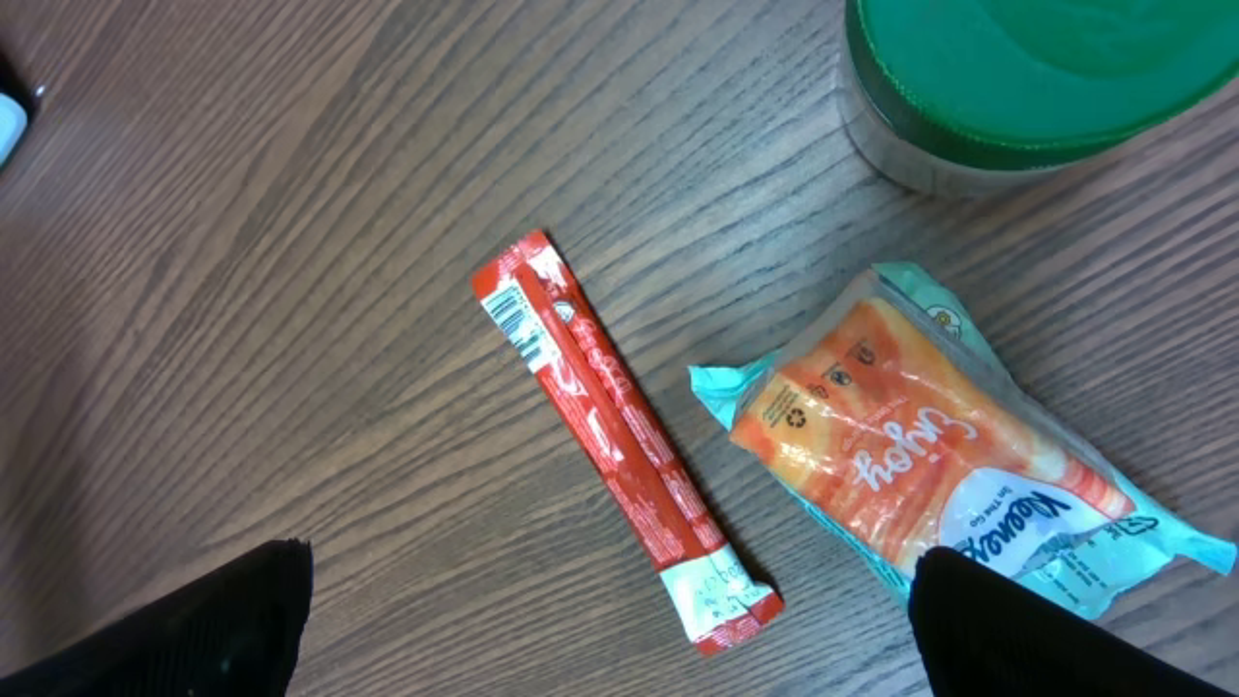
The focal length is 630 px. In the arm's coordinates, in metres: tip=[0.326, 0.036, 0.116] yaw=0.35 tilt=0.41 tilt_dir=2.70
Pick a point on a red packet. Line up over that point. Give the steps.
Red packet: at (527, 289)
Spot straight below the gripper: (713, 412)
Gap right in the picture ≈ -0.067 m
Gap up in the picture ≈ 0.035 m
Picture right, in the arm's axes = (cos(yaw), sin(yaw)) = (cos(0.35), sin(0.35)) = (0.939, 0.343)
Picture up, in the arm's axes = (-sin(yaw), cos(yaw)) = (-0.343, 0.939)
Move = gap right × picture right + gap up × picture up = -0.067 × (0.939, 0.343) + 0.035 × (-0.343, 0.939) = (-0.075, 0.010) m
New position = tip + move = (0.326, 0.036) + (-0.075, 0.010) = (0.251, 0.046) m
Distance to move = √((-0.075)² + 0.010²) = 0.076 m
Lined up already (within 0.02 m)? 0.076 ≥ 0.02, so no
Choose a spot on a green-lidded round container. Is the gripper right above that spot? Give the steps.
Green-lidded round container: at (999, 86)
Spot straight below the gripper: (713, 412)
Gap right in the picture ≈ 0.056 m
Gap up in the picture ≈ 0.077 m
Picture right, in the arm's axes = (cos(yaw), sin(yaw)) = (cos(0.35), sin(0.35)) = (0.939, 0.343)
Picture up, in the arm's axes = (-sin(yaw), cos(yaw)) = (-0.343, 0.939)
Move = gap right × picture right + gap up × picture up = 0.056 × (0.939, 0.343) + 0.077 × (-0.343, 0.939) = (0.026, 0.092) m
New position = tip + move = (0.326, 0.036) + (0.026, 0.092) = (0.352, 0.128) m
Distance to move = √(0.026² + 0.092²) = 0.096 m
Lined up (within 0.02 m)? 0.096 ≥ 0.02, so no
